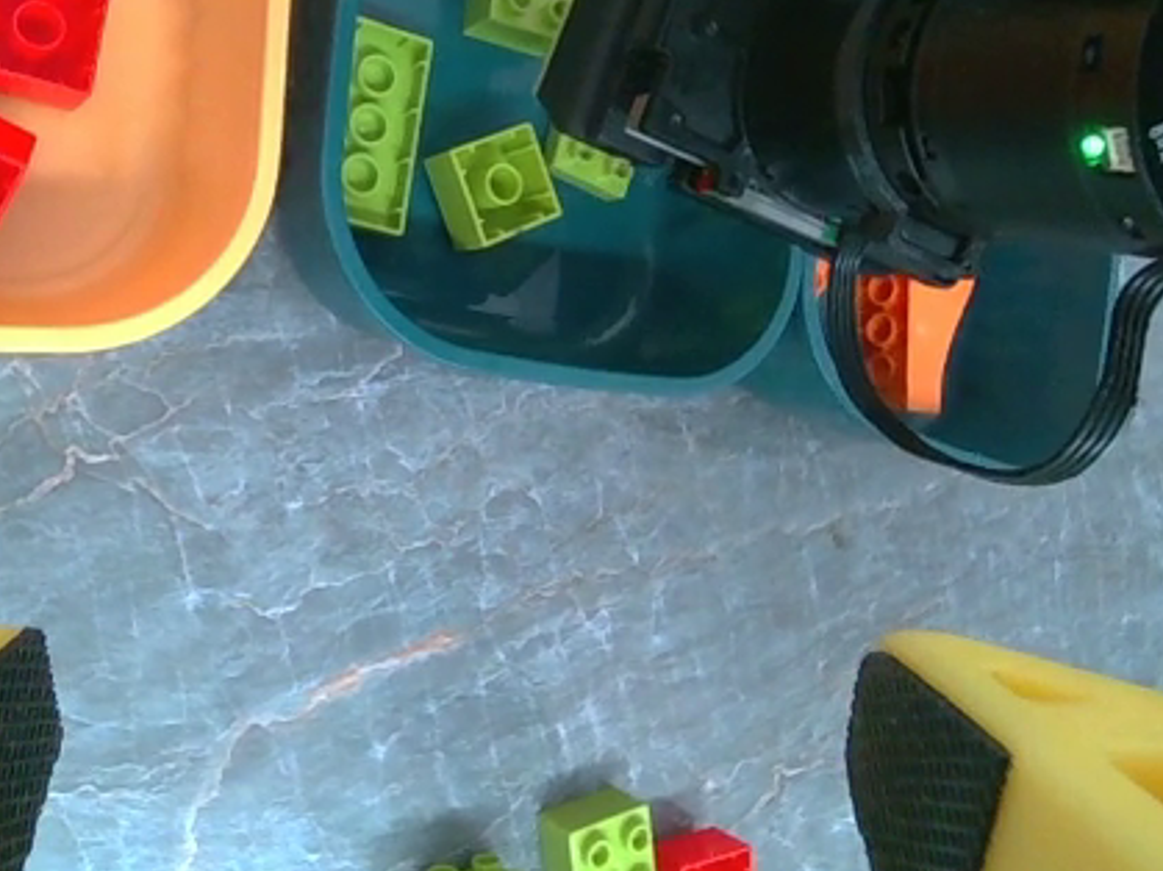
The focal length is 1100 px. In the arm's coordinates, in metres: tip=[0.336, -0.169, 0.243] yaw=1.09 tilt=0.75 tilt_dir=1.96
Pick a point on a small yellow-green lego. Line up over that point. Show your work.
Small yellow-green lego: at (598, 841)
Going straight down, the gripper lands at: (19, 484)
Gap right in the image ≈ 0.172 m
Gap up in the image ≈ -0.119 m
Image right, in the arm's axes = (cos(yaw), sin(yaw)) = (cos(1.09), sin(1.09)) = (0.462, 0.887)
Image up, in the arm's axes = (-sin(yaw), cos(yaw)) = (-0.887, 0.462)
Move = gap right × image right + gap up × image up = 0.172 × (0.462, 0.887) + (-0.119) × (-0.887, 0.462) = (0.185, 0.098) m
Target = tip + move = (0.336, -0.169) + (0.185, 0.098) = (0.521, -0.071) m
Length of the move = √(0.185² + 0.098²) = 0.209 m
Lined up before moving (within 0.02 m)? 0.209 ≥ 0.02, so no
